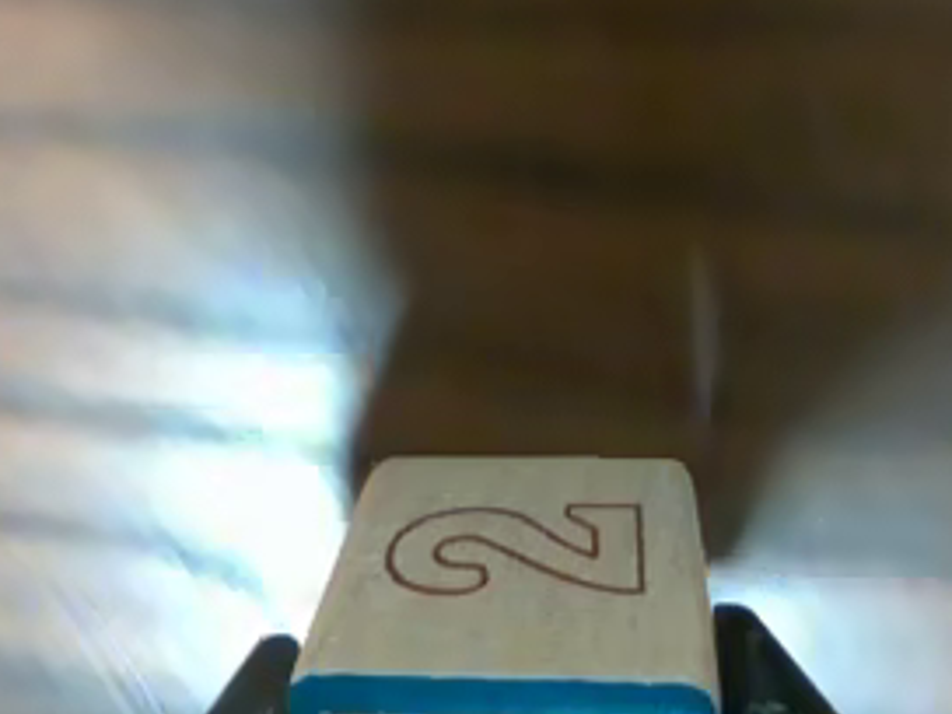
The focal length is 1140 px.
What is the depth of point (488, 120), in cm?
9.1
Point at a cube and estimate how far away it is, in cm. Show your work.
Pixel: (505, 680)
Edge pixels: (292, 700), (715, 700)
Size in the image = 715 - 292 = 423 px
Actual size ~ 2.8 cm
Distance from the camera = focal length * actual size / size in the image = 1140 * 2.8 / 423 = 7.5 cm
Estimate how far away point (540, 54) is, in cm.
8.9
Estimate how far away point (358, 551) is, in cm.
8.9
